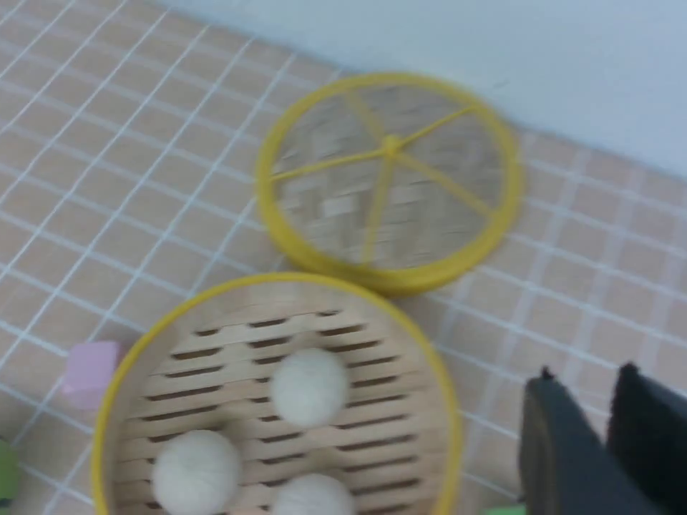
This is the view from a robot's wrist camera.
### Say which is more distant from the camera: the point at 479,64 or the point at 162,47.
point at 162,47

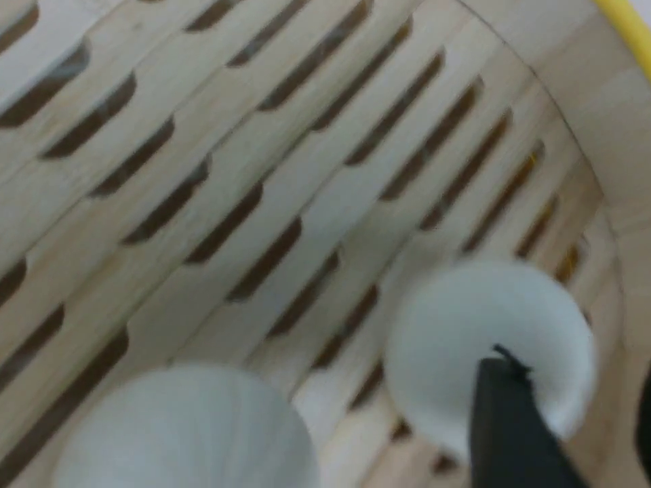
### Say which is more distant from the camera: the point at 510,404 or the point at 246,241.
point at 246,241

